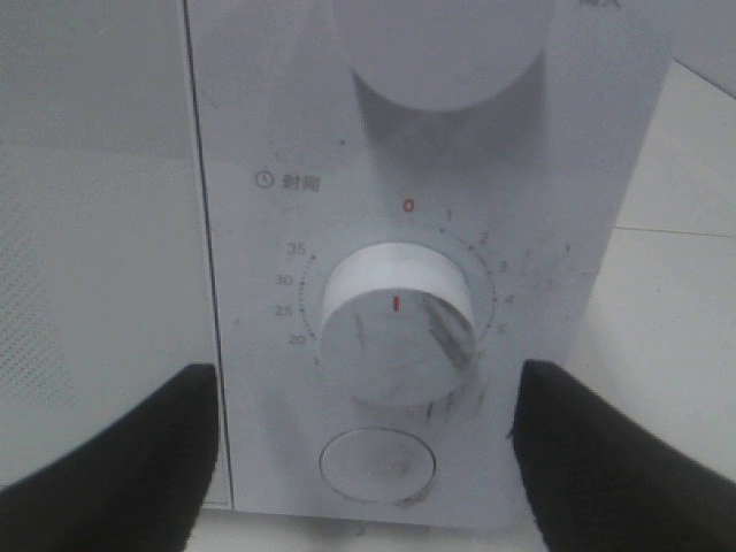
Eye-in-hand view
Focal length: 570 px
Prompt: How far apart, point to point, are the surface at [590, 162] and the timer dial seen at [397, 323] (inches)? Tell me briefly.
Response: My estimate is 2.1 inches.

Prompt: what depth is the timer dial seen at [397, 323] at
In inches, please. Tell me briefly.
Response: Its depth is about 5.0 inches.

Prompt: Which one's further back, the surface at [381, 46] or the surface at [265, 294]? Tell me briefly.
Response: The farther one is the surface at [265, 294].

